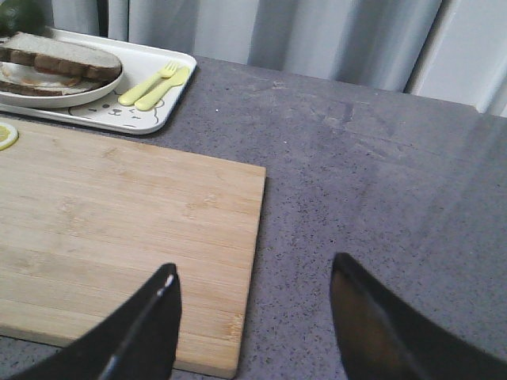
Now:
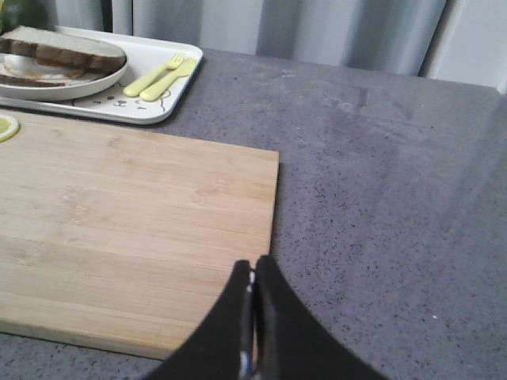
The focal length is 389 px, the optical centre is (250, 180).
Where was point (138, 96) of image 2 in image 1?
[132, 105]
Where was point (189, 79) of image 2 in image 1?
[183, 89]
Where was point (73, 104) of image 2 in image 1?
[69, 111]
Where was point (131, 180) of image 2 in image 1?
[125, 193]
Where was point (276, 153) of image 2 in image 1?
[263, 168]
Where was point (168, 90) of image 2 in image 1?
[162, 100]
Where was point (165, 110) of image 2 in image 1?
[158, 121]
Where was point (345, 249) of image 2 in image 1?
[323, 264]
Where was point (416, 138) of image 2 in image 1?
[395, 155]
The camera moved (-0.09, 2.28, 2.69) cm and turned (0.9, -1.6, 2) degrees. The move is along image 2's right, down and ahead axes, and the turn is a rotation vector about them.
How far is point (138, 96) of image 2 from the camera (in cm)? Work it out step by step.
Match in image 1: (132, 105)
Lens distortion: small
Corrected for the turn = (132, 105) rotated by (-0.9, 1.6, -2) degrees = (142, 116)
Disparity in y = 116 - 96 = 20 px
Pixels from centre = 116 - 180 = -64 px
Depth = (focal length * move down - pixels from centre * move ahead) / disparity = (389 * 2.28 - (-64) * 2.69) / 20 = (886.92 - (-172.16)) / 20 = 1059.08 / 20 = 53.0 cm
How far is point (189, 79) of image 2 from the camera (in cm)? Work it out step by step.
Match in image 1: (183, 89)
Lens distortion: small
Corrected for the turn = (183, 89) rotated by (-0.9, 1.6, -2) degrees = (191, 98)
Disparity in y = 98 - 79 = 19 px
Pixels from centre = 98 - 180 = -82 px
Depth = (focal length * move down - pixels from centre * move ahead) / disparity = (389 * 2.28 - (-82) * 2.69) / 19 = (886.92 - (-220.58)) / 19 = 1107.5 / 19 = 58.3 cm
